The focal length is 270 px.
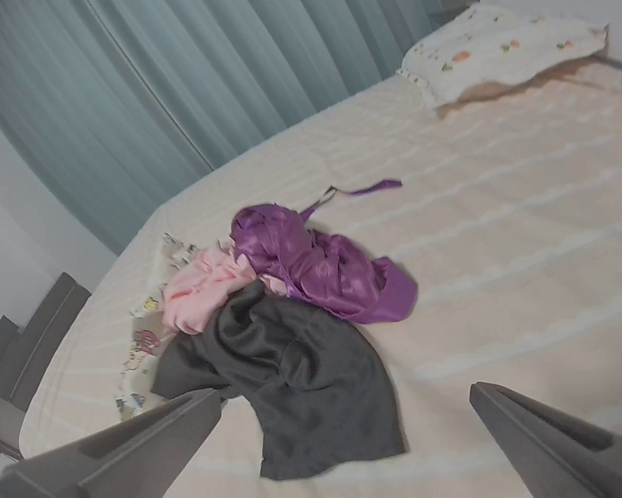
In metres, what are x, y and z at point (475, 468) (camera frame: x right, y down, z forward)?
(0.108, 0.149, 0.133)

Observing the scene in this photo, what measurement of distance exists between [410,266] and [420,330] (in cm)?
8.3

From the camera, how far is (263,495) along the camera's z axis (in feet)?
0.637

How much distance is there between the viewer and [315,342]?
0.261m

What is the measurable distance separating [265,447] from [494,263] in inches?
11.21

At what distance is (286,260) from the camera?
319mm

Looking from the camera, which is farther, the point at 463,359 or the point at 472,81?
the point at 472,81

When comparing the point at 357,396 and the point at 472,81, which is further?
the point at 472,81

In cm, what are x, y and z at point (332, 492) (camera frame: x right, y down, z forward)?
(1.3, 19.2, 17.1)

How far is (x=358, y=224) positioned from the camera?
1.308 feet

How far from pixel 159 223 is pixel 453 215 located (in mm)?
1306

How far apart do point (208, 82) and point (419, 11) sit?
3.904 feet

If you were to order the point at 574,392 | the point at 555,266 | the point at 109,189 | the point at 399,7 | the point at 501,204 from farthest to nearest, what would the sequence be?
the point at 109,189 > the point at 399,7 > the point at 501,204 > the point at 555,266 > the point at 574,392

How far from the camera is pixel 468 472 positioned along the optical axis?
0.133 meters

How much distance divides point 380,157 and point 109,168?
2.198 meters

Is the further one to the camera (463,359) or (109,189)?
(109,189)

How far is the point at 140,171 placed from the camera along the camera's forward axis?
1.840m

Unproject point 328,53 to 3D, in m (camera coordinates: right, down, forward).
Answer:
(0.072, -1.004, 1.235)

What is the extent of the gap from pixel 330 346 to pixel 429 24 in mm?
1585

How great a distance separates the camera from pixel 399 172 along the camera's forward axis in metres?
0.439

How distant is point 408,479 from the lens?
15.2 centimetres

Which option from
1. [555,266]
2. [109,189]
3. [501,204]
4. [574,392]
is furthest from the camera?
[109,189]

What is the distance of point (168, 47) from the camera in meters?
1.248
